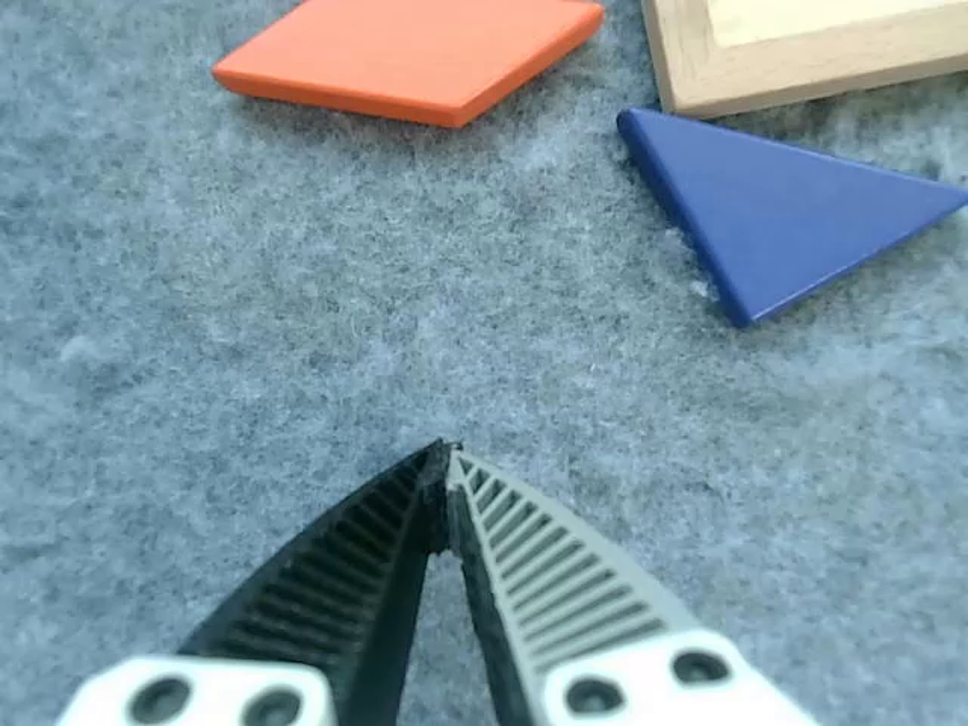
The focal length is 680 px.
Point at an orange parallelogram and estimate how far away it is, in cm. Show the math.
Position in the image: (407, 53)
Endpoints: (217, 63), (552, 63)
Span in the image = 552 − 217 = 335 px
Actual span ≈ 6.3 cm
Depth = focal length × actual span / span in the image = 680 × 6.3 / 335 = 12.8 cm
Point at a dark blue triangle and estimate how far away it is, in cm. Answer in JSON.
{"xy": [785, 212], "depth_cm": 12.0}
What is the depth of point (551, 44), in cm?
12.5
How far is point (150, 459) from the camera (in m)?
0.135
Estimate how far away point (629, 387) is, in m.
0.128
